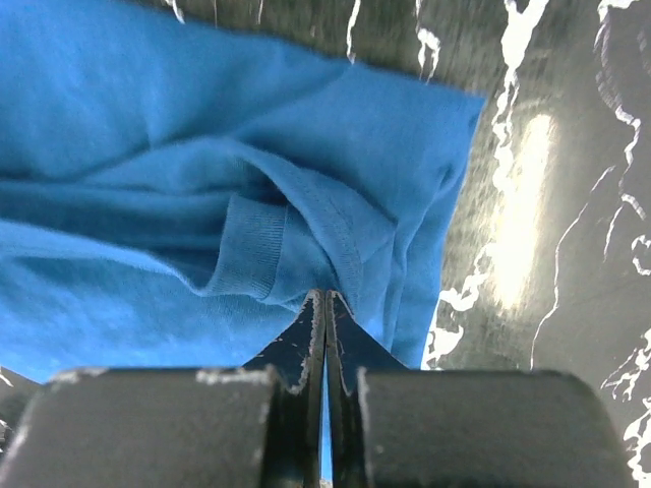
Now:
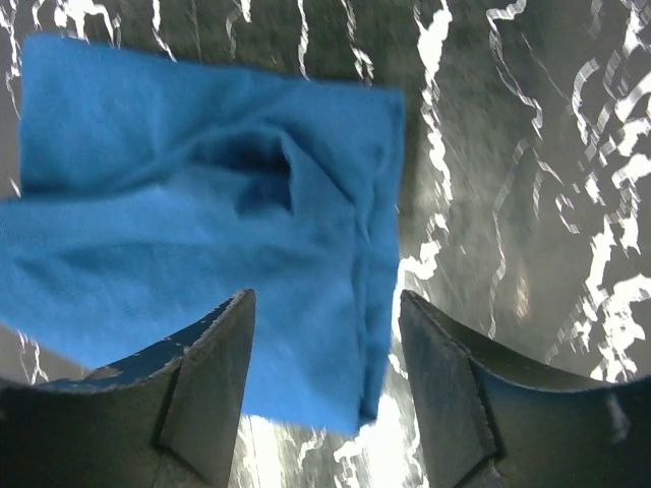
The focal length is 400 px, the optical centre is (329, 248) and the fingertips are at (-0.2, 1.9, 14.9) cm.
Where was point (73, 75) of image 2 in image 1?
[42, 27]
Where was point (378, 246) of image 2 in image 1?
[417, 274]
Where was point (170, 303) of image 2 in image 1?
[161, 330]
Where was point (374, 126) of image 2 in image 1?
[446, 138]
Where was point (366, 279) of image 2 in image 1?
[398, 309]
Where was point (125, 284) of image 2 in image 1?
[104, 302]
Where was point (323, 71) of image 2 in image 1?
[375, 54]
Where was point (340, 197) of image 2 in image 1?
[378, 218]
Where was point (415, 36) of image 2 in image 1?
[500, 19]
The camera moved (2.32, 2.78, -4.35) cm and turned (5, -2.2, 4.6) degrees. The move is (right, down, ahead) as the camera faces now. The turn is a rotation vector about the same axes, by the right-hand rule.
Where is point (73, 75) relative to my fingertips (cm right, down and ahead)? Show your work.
In image 1: (42, 27)
Lens distortion: small
Without the rotation = (42, 27) rotated by (-5, 2.2, -4.6) degrees = (61, 97)
Parallax in y = 97 - 75 = 22 px
Pixels from centre = 97 - 248 = -151 px
Depth = (focal length · move down - pixels from centre · move ahead) / parallax = (400 · 2.78 - (-151) · (-4.35)) / 22 = (1112 - 656.85) / 22 = 455.15 / 22 = 20.7 cm
Right of the camera ≈ -13.5 cm
Down from the camera ≈ -9.0 cm
Offset = (right, down, depth) - fingertips = (-13.5, -9.0, 20.7) - (-0.2, 1.9, 14.9) = (-13.3, -10.9, 5.8) cm
Would the fingertips close on that exact spot? no
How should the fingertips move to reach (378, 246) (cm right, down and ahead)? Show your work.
In image 1: (417, 274)
Lens distortion: small
Without the rotation = (417, 274) rotated by (-5, 2.2, -4.6) degrees = (437, 302)
Parallax in x = 437 - 378 = 59 px
Pixels from centre = 437 - 329 = 108 px
Depth = (focal length · move right - pixels from centre · move ahead) / parallax = (400 · 2.32 - 108 · (-4.35)) / 59 = (928 - (-469.8)) / 59 = 1397.8 / 59 = 23.7 cm
Right of the camera = (x - centre x) · depth / focal length = (378 - 329) · 23.7 / 400 = 2.9 cm
Down from the camera = (y - centre y) · depth / focal length = (246 - 248) · 23.7 / 400 = -0.1 cm
Offset = (right, down, depth) - fingertips = (2.9, -0.1, 23.7) - (-0.2, 1.9, 14.9) = (3.1, -2.0, 8.8) cm
Would the fingertips close on that exact spot? no
